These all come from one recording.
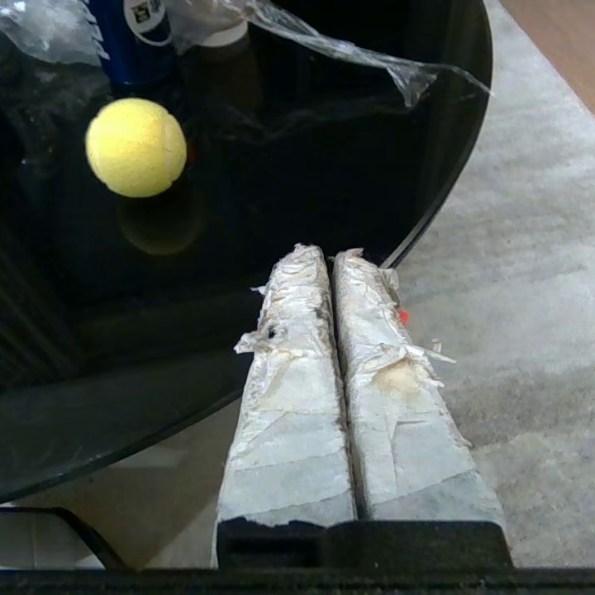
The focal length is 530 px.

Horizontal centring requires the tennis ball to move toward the right.
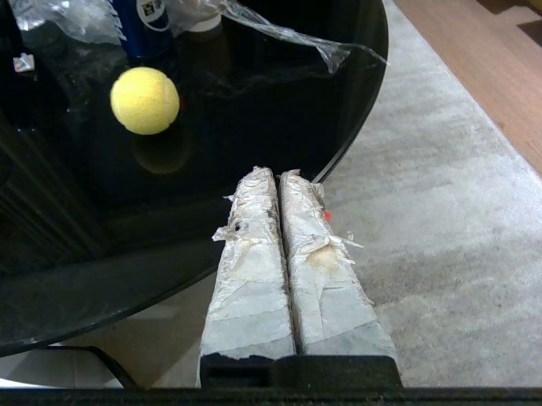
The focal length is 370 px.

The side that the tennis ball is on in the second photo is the left.
